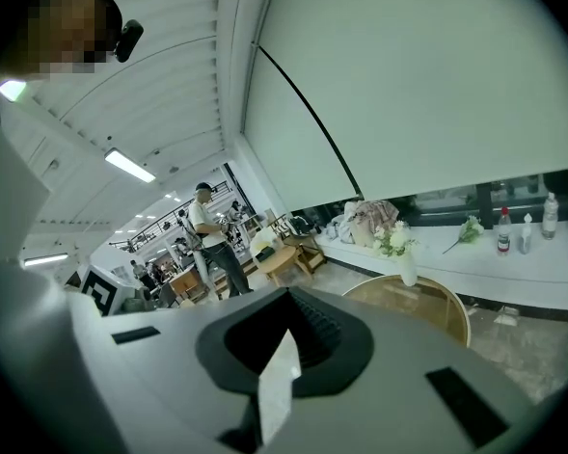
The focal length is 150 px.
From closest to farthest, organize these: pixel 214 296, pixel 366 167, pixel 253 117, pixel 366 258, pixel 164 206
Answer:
1. pixel 366 167
2. pixel 366 258
3. pixel 253 117
4. pixel 214 296
5. pixel 164 206

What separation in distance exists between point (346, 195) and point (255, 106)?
5.789 feet

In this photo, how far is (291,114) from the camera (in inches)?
47.51

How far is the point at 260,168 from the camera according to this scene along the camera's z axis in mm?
2702

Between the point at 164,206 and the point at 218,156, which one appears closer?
the point at 218,156

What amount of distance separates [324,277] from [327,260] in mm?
325

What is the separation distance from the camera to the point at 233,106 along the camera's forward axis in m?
1.789

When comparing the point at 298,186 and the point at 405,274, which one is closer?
the point at 405,274

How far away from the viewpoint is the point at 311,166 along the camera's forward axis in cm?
147.2

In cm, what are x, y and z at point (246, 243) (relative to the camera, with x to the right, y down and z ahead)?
(-114.1, 50.3, 435.2)

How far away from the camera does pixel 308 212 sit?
2.429 metres

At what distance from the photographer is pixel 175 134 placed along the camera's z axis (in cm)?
192.7

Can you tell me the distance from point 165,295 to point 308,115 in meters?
3.863

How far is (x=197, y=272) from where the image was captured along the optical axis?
3418 millimetres

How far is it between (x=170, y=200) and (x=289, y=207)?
4827 millimetres

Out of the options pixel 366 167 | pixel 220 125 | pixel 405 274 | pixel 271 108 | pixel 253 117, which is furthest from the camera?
pixel 220 125

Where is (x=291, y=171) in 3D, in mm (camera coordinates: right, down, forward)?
(102, -758, 1880)

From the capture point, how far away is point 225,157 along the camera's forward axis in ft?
11.299

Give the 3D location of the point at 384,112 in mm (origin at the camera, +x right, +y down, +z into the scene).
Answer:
(567, -644, 577)

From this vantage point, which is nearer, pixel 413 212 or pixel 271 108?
pixel 413 212

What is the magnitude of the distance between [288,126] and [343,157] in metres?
0.756

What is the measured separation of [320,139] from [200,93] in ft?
6.442

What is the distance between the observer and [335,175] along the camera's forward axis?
1247 millimetres
